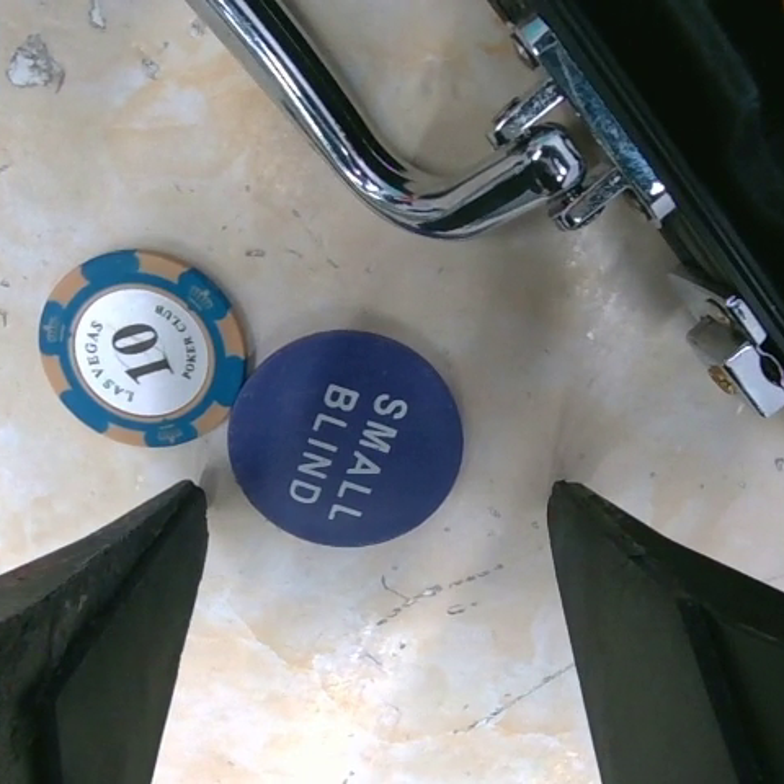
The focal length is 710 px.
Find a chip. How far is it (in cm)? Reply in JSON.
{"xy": [142, 338], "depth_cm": 13.7}
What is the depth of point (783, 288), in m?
0.101
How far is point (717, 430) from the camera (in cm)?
14.8
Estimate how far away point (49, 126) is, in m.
0.124
